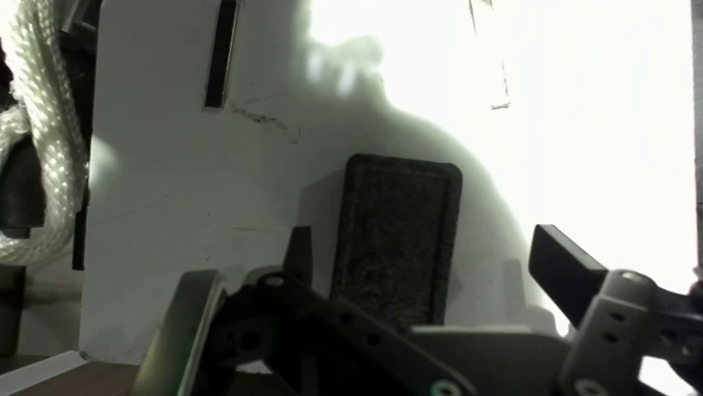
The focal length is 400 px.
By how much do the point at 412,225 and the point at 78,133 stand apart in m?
0.21

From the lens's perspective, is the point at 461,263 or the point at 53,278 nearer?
the point at 461,263

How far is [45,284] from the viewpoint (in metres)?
1.17

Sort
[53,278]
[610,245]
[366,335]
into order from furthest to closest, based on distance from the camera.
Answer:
1. [53,278]
2. [610,245]
3. [366,335]

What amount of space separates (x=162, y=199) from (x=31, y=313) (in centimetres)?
130.0

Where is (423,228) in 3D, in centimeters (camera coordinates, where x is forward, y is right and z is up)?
(16.5, 3.0, -1.2)

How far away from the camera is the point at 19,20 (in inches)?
8.51

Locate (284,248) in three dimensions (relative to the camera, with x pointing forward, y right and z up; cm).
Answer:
(20.2, -3.4, -2.5)

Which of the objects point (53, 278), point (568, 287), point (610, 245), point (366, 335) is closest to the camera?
point (366, 335)

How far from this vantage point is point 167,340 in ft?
0.28

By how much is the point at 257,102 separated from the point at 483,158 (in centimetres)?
11.7

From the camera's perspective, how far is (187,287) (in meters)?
0.11

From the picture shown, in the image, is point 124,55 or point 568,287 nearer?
point 568,287

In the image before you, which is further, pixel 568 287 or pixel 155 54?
pixel 155 54

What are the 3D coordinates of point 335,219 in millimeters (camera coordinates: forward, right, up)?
(200, -8, -10)

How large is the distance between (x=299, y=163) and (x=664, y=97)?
0.573ft

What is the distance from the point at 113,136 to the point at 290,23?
0.373 feet

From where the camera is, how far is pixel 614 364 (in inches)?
2.89

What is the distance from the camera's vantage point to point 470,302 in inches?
7.47

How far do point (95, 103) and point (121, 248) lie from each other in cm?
8.1

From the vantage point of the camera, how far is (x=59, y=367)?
3.299 ft

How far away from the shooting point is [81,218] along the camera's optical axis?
22.7 centimetres

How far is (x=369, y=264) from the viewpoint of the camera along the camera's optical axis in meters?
0.17
